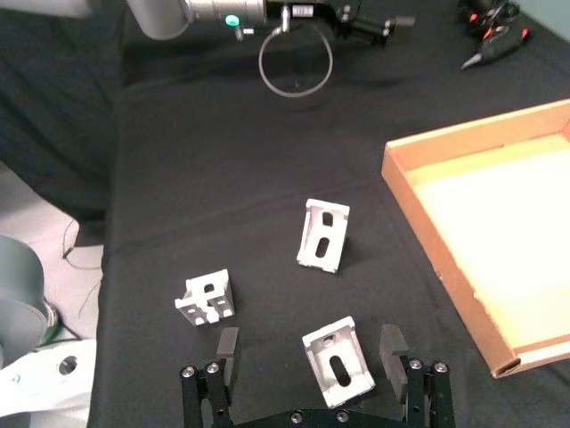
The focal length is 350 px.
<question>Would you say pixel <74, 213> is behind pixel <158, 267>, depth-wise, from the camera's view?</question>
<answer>yes</answer>
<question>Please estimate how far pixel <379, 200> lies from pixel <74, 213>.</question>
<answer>117cm</answer>
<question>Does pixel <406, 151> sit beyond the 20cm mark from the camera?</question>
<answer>yes</answer>
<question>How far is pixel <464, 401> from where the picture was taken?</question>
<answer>23cm</answer>
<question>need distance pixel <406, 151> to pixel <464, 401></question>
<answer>21cm</answer>
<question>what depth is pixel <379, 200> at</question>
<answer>33cm</answer>
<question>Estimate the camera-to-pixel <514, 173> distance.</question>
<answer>34cm</answer>
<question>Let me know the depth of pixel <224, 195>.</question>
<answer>35cm</answer>
